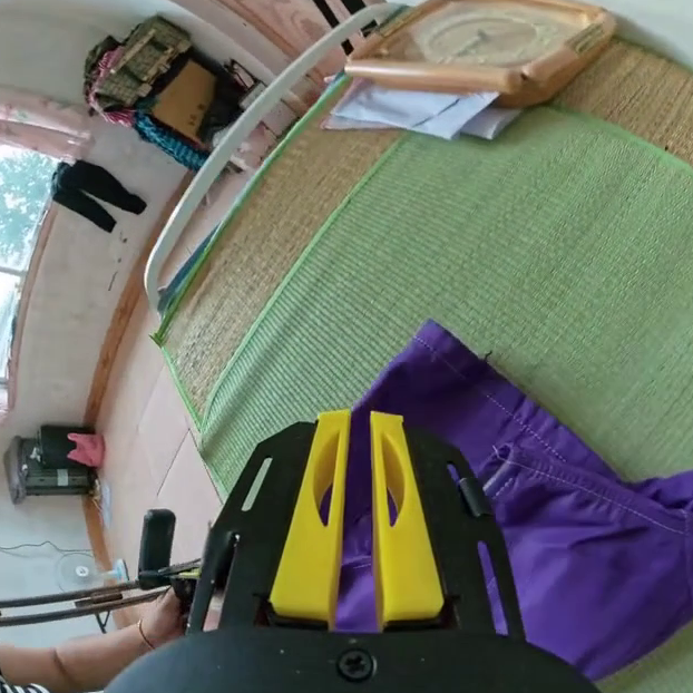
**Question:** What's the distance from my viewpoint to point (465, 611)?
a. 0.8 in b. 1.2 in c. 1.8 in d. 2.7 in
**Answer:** c

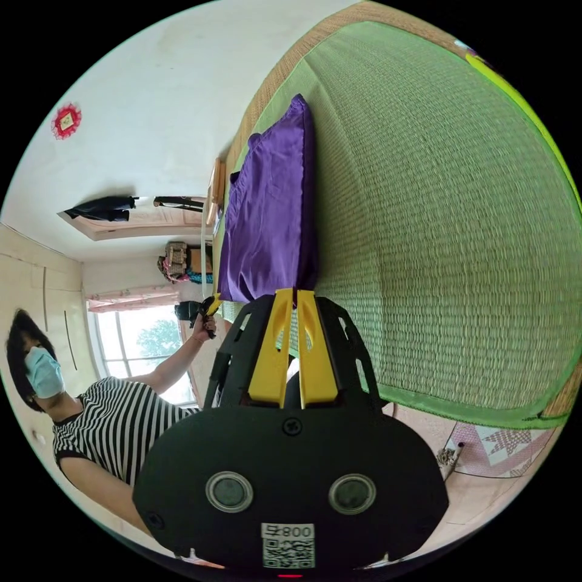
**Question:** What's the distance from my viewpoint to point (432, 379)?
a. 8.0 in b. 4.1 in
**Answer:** b

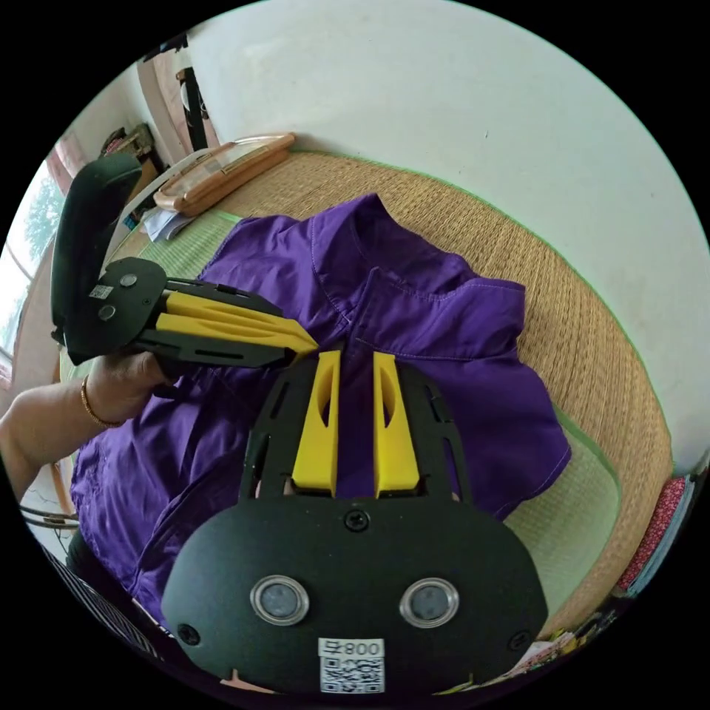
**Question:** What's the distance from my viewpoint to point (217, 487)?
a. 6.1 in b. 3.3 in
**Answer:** a

